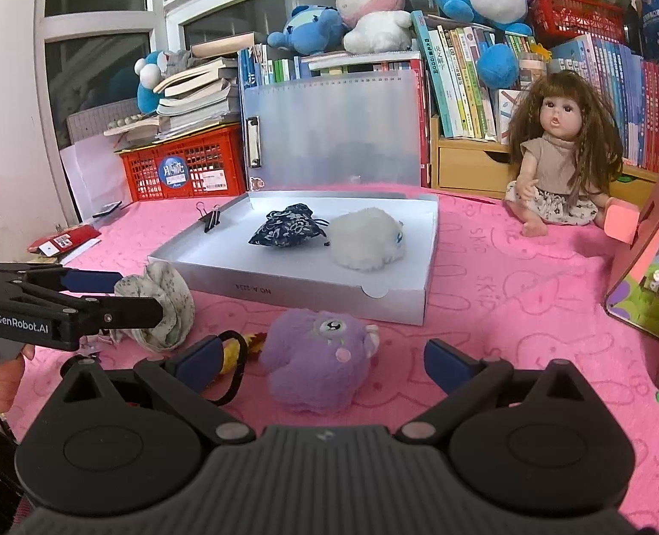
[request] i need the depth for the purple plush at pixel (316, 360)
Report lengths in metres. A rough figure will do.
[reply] 0.18 metres
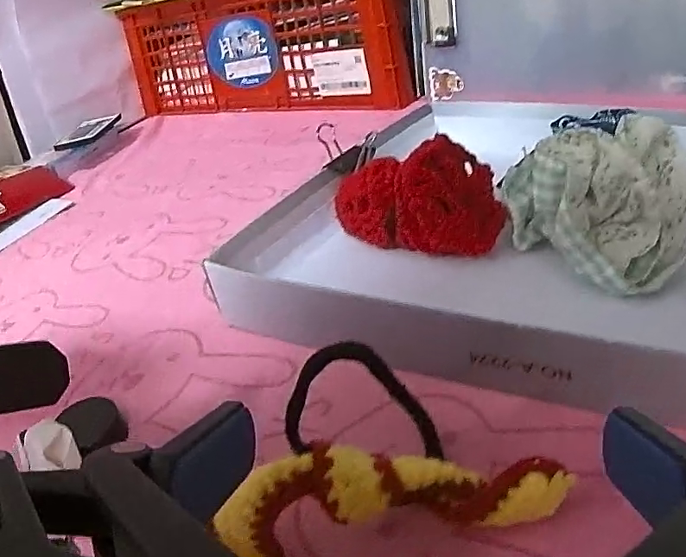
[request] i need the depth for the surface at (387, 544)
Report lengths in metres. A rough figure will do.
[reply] 0.18 metres
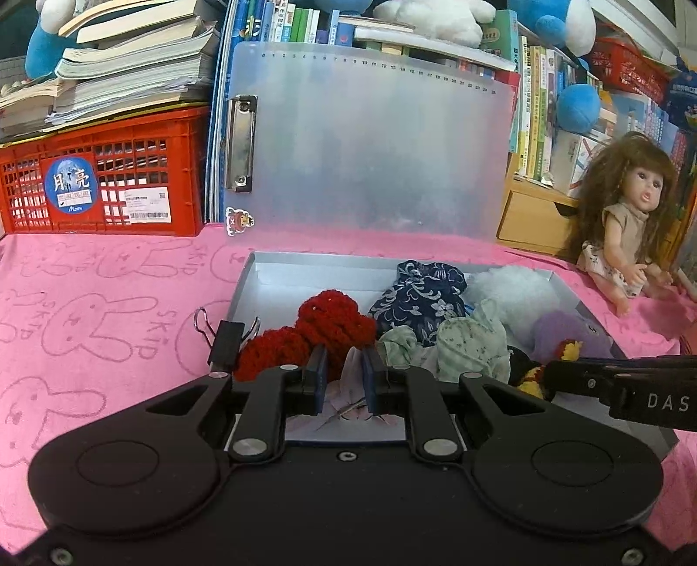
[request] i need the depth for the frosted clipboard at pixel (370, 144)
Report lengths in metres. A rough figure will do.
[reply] 0.33 metres
